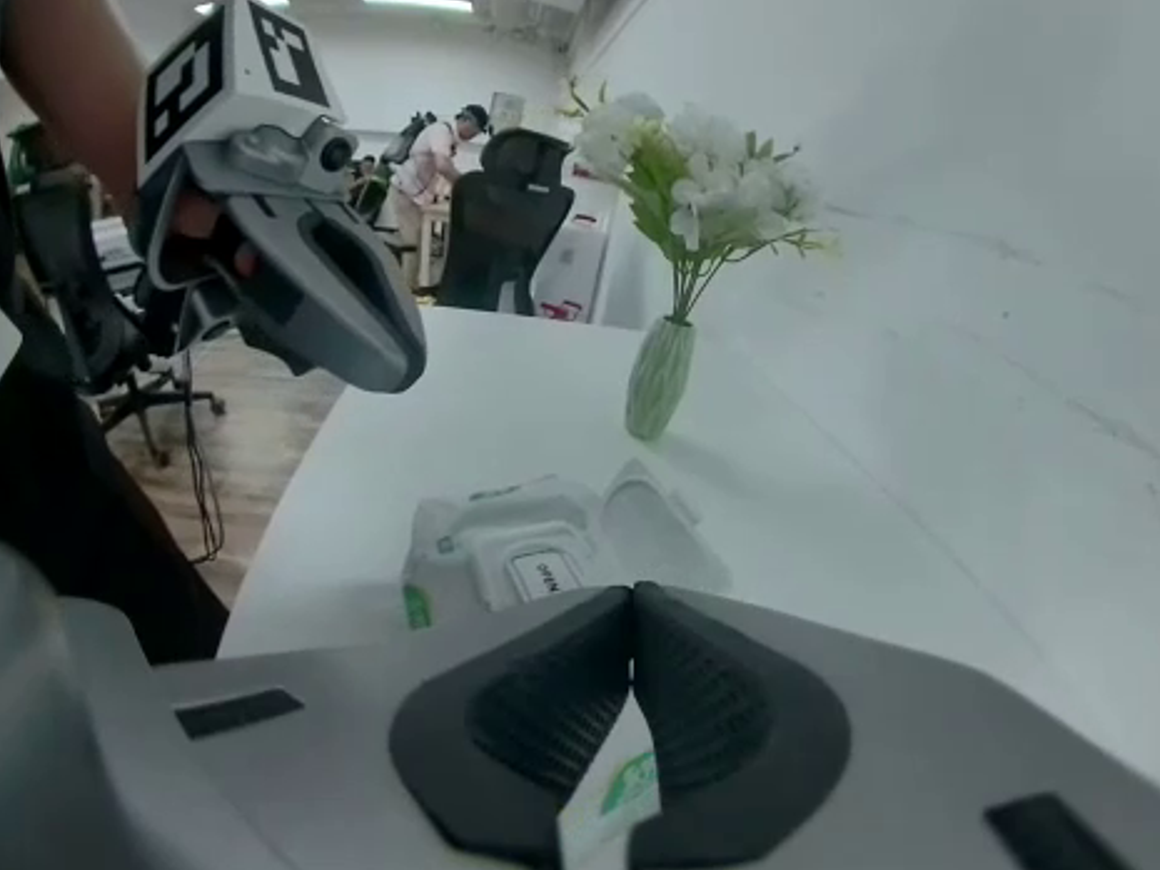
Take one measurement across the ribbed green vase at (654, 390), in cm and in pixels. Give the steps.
Real size ≈ 12.7 cm
Opposite edges: (639, 436), (677, 322)
Apparent size = sqrt((677 - 639)^2 + (436 - 322)^2) = 120 px
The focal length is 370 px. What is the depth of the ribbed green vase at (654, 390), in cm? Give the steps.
Distance = focal length * real size / apparent size = 370 * 12.7 / 120 = 39.2 cm
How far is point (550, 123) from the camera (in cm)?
457.9
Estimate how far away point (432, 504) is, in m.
0.214
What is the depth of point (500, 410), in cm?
39.6
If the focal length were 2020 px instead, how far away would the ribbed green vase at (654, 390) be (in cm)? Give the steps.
Distance = focal length * real size / apparent size = 2020 * 12.7 / 120 = 213.8 cm
